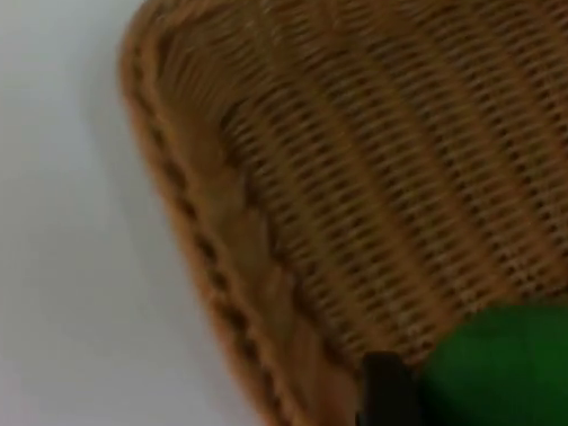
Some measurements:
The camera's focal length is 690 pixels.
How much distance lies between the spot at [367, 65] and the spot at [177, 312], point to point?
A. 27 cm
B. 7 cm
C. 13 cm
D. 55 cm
C.
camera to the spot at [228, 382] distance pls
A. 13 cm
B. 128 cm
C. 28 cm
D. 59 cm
C.
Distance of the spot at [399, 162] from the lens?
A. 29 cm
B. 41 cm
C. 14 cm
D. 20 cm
A.
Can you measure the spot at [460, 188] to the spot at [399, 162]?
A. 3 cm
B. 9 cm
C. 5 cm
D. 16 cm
A.
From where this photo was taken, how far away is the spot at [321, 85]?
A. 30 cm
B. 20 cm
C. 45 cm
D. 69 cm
A.
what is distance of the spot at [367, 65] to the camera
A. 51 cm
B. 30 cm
B.
